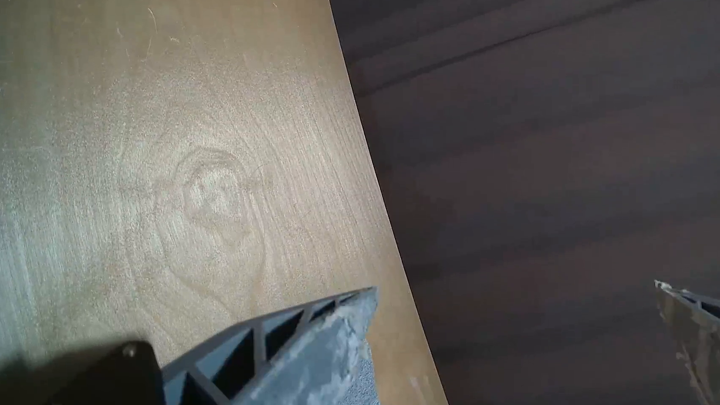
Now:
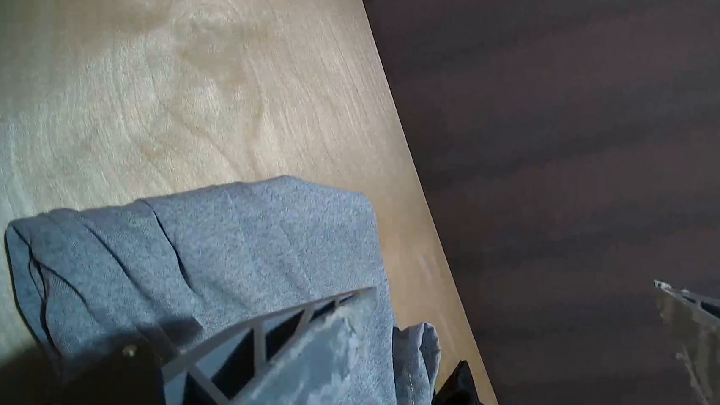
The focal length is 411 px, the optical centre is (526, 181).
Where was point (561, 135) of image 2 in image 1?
[555, 226]
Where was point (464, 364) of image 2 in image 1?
out of view
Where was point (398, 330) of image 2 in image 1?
out of view
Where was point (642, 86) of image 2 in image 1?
[633, 179]
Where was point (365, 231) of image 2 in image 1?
[360, 369]
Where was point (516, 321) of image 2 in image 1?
out of view
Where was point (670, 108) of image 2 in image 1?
[661, 200]
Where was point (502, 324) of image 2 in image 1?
out of view
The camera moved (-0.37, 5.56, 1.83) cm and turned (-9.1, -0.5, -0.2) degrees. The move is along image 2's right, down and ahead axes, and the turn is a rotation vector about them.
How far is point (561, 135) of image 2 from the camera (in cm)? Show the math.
Same point in image 1: (555, 226)
Lens distortion: small
Corrected for the turn = (555, 226) rotated by (9.1, 0.5, 0.2) degrees = (558, 161)
Disparity in y = 161 - 135 = 26 px
Pixels from centre = 161 - 181 = -20 px
Depth = (focal length × move down - pixels from centre × move ahead) / disparity = (411 × 5.56 - (-20) × 1.83) / 26 = (2285.16 - (-36.6)) / 26 = 2321.76 / 26 = 89.3 cm
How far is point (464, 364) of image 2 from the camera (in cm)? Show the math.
Same point in image 1: out of view, so can't triangulate
Estimated depth ≈ 41.9 cm
